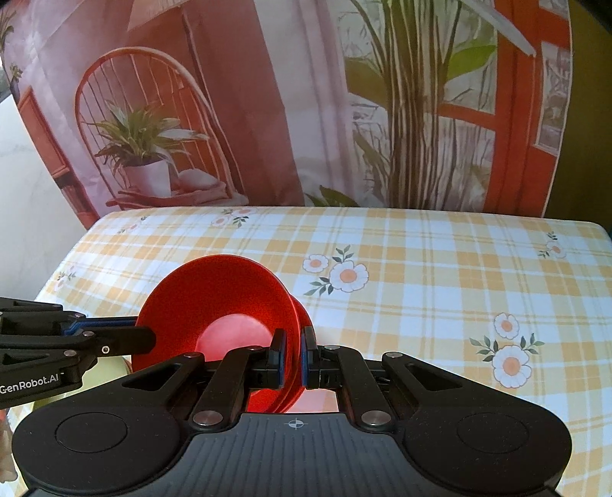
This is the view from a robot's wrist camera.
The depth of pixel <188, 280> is 18.2 centimetres.
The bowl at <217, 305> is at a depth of 19.5 centimetres.
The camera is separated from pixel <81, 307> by 33.9 centimetres.
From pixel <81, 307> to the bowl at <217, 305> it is 30.2 centimetres.
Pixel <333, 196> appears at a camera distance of 44.8 centimetres.
